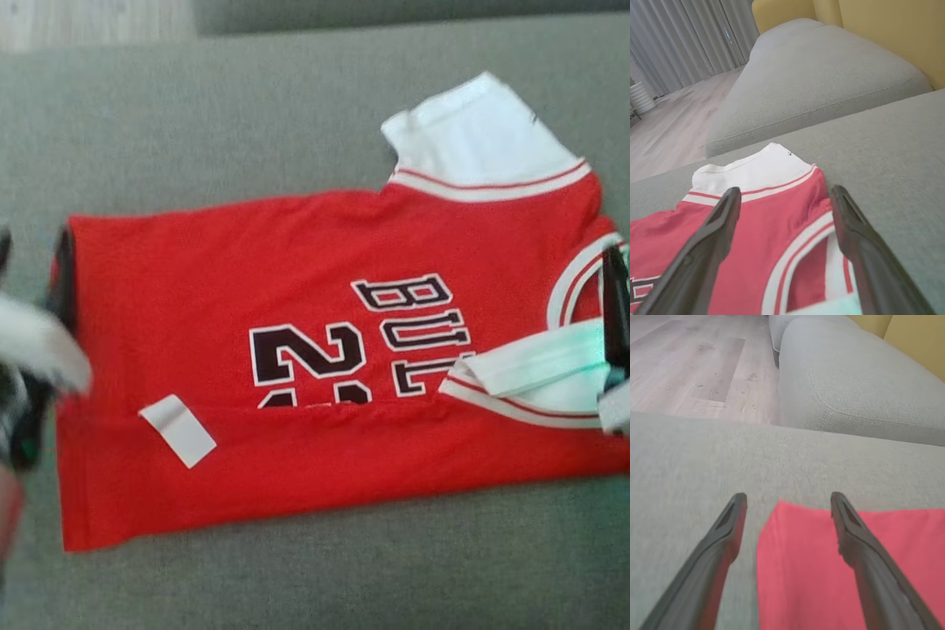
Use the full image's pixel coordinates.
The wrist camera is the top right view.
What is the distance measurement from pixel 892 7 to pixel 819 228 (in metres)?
0.702

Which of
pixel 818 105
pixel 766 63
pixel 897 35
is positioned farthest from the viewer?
pixel 766 63

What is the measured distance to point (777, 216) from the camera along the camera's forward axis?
7.58 inches

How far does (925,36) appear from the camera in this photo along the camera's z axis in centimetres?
50.1

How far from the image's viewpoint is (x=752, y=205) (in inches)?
8.40

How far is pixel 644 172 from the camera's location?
54.99 inches

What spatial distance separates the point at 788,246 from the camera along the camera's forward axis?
0.530 ft

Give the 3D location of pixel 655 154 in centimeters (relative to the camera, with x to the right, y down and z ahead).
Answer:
(-95.1, -2.0, 157.9)

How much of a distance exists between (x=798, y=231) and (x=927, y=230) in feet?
0.298

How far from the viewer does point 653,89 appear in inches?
142.32

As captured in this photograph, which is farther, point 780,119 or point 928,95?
point 780,119

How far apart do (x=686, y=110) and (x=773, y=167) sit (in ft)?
7.748

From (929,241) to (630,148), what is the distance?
2.335m

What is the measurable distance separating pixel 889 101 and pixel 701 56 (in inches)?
139.71

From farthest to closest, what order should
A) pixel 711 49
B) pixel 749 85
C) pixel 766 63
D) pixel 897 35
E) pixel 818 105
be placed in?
1. pixel 711 49
2. pixel 766 63
3. pixel 749 85
4. pixel 897 35
5. pixel 818 105

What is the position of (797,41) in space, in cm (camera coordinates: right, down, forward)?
(4.6, -52.5, 105.3)

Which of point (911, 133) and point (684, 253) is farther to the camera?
point (911, 133)

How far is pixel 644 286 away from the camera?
179 millimetres

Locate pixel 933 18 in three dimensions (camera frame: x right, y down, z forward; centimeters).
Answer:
(29.2, -27.7, 46.1)

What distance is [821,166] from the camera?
0.246m

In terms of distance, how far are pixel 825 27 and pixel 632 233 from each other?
1266 millimetres

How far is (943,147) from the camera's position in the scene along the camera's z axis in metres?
0.217
